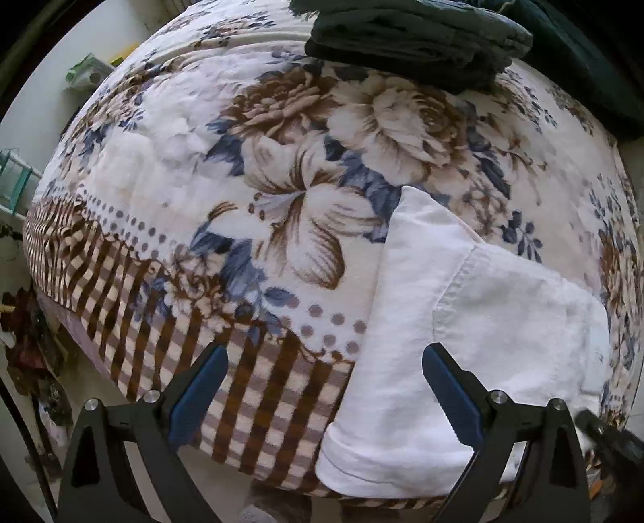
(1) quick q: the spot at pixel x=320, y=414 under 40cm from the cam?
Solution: Yep.
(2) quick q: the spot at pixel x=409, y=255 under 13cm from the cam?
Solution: Nope.
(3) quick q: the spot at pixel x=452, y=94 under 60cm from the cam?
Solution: Yep.
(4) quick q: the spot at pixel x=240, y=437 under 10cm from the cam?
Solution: Nope.
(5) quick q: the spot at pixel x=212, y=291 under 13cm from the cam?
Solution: Nope.
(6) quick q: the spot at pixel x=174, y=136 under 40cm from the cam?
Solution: Yep.
